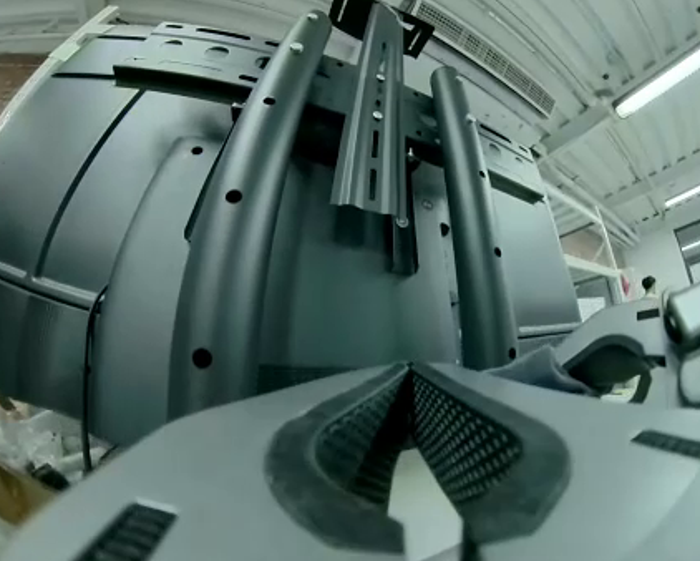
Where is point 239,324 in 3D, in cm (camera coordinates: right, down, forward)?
(-6.4, 2.6, 14.7)

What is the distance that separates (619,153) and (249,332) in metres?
3.479

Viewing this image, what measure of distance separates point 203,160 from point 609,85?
8.741 ft

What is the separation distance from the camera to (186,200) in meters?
0.227

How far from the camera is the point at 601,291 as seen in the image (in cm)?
129.2

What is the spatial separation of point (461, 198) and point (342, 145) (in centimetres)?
13.7

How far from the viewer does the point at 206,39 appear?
225mm

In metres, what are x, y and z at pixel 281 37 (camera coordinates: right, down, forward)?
(-0.569, -1.612, 1.258)

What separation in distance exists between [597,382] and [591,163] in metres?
3.207

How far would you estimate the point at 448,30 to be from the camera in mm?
885

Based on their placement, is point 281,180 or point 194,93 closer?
point 281,180

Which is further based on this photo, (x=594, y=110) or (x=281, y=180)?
(x=594, y=110)

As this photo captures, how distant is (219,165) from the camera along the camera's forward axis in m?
0.157

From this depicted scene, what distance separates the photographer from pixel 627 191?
197.1cm

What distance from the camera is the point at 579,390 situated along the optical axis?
112mm

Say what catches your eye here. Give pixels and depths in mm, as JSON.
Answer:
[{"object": "TV stand", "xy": [466, 211], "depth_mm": 221}]

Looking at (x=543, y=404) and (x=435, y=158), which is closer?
(x=543, y=404)

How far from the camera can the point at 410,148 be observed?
28.4cm
